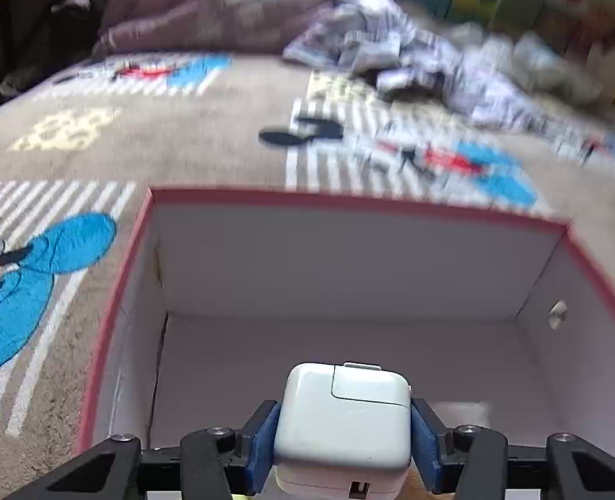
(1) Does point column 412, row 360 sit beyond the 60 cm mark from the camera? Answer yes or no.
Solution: No
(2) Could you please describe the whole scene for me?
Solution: A black gripper with blue pads is holding a white USB power adapter above an open box with a pinkish-red rim. The box rests on a brownish fabric surface printed with white stripes and blue, black and red cartoon-like designs. Some crumpled patterned cloth lies in the background.
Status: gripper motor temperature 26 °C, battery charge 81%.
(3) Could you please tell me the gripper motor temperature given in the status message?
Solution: The gripper motor temperature is 26 °C.
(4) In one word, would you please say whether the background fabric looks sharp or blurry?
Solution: Blurry
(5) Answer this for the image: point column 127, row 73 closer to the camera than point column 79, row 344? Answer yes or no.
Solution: No
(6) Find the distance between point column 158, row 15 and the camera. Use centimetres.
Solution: 87.4
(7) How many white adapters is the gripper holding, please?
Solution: The gripper is holding one white adapter.
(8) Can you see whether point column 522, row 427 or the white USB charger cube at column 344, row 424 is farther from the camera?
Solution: point column 522, row 427
